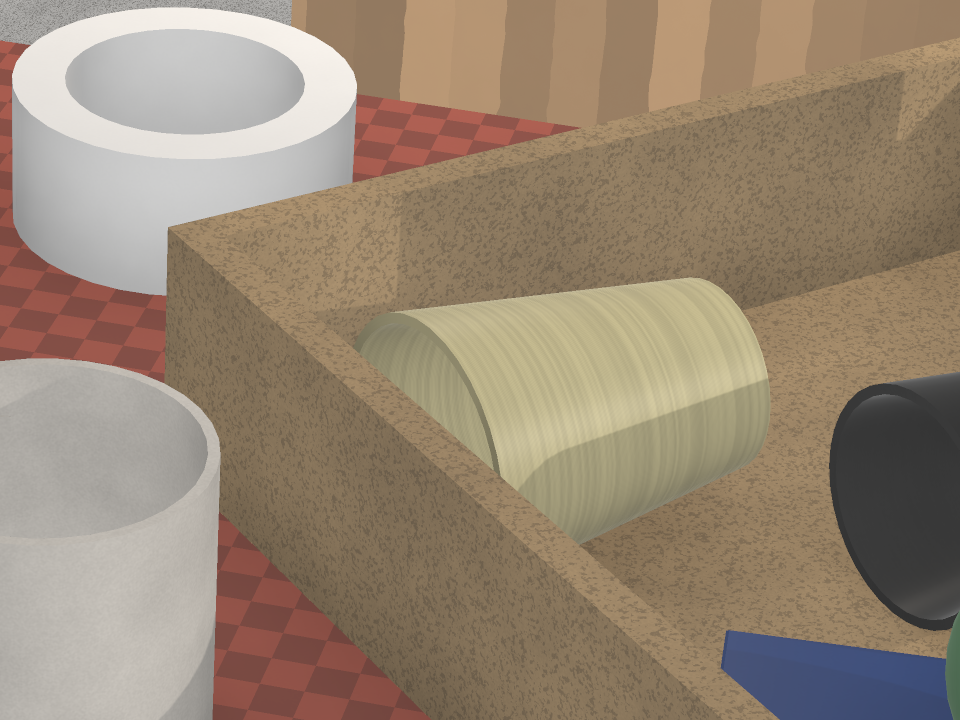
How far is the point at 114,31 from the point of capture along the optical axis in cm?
116.7

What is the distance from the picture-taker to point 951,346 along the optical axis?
1113mm

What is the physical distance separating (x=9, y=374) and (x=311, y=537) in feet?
0.368

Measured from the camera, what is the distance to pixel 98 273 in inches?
44.01

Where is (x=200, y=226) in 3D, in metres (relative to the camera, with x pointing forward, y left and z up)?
(0.999, 0.078, 0.037)

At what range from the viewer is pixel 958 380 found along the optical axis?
3.160 feet

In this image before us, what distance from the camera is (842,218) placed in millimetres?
1130

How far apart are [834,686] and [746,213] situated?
0.247m

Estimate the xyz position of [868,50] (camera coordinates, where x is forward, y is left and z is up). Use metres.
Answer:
(2.443, -0.265, 0.211)

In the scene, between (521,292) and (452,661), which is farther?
(521,292)

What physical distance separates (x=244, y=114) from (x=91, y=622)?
374mm

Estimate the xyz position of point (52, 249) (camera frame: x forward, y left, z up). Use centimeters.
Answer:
(112.6, 13.4, 3.5)

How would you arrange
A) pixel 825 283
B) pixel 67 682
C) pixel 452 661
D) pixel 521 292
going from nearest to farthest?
1. pixel 67 682
2. pixel 452 661
3. pixel 521 292
4. pixel 825 283

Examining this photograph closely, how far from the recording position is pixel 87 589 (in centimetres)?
83.2

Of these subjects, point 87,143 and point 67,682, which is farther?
point 87,143

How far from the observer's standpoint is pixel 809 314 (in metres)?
1.125

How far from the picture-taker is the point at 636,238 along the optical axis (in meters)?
1.084

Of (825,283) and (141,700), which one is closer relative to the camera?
(141,700)

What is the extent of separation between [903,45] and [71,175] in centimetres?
140.1

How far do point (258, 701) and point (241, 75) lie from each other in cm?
30.3

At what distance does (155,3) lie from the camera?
341.6cm

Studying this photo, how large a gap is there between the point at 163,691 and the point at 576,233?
0.260 metres

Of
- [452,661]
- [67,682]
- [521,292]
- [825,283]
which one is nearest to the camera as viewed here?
[67,682]
